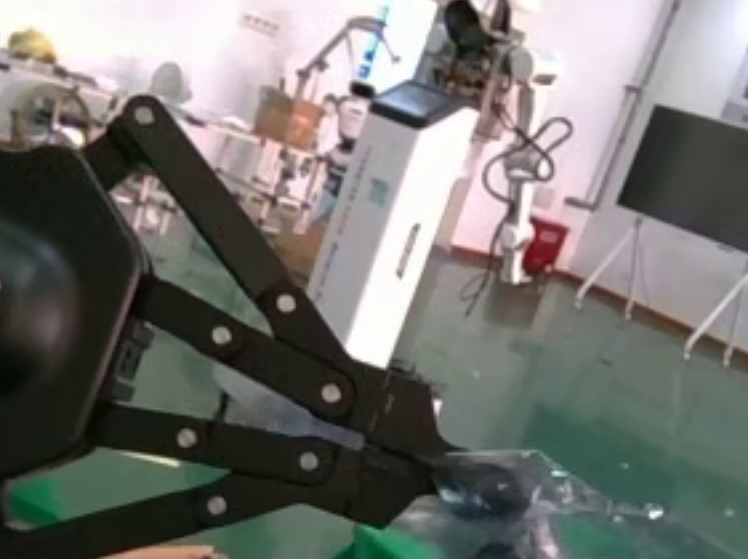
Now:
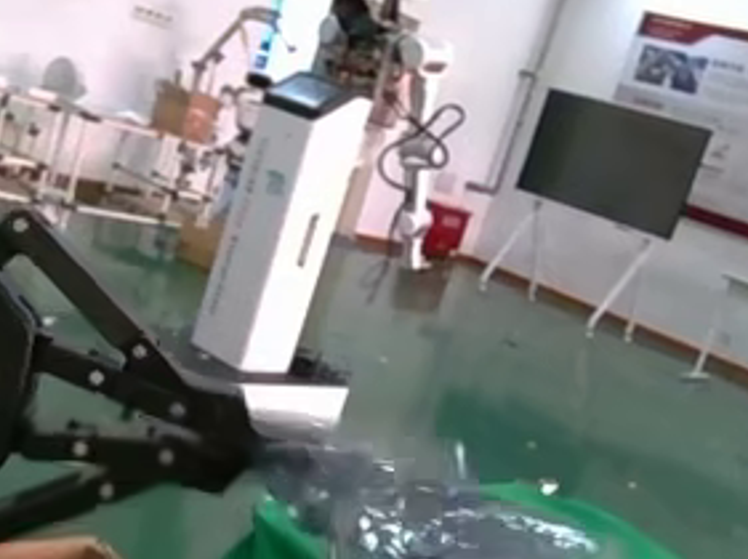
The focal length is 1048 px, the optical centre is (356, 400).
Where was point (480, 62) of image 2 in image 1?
[585, 76]
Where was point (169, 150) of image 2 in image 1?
[270, 156]
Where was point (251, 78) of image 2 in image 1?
[354, 87]
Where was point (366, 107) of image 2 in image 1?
[472, 118]
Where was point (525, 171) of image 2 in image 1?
[627, 188]
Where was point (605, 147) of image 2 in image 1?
[711, 166]
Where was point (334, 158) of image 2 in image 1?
[438, 168]
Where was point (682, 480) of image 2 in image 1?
out of view
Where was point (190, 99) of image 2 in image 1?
[293, 107]
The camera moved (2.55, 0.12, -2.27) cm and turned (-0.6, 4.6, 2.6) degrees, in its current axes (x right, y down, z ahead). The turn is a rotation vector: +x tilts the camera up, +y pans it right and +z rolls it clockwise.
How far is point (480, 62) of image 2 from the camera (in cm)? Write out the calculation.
Match in image 1: (585, 76)
Lens distortion: small
With the camera's turn undone = (585, 76) rotated by (0.6, -4.6, -2.6) degrees = (484, 60)
Disparity in x = 484 - 480 = 4 px, too small to triangulate
Depth ≈ 867.4 cm
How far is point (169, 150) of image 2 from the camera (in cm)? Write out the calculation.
Match in image 1: (270, 156)
Lens distortion: small
With the camera's turn undone = (270, 156) rotated by (0.6, -4.6, -2.6) degrees = (173, 148)
Disparity in x = 173 - 169 = 4 px, too small to triangulate
Depth ≈ 651.2 cm
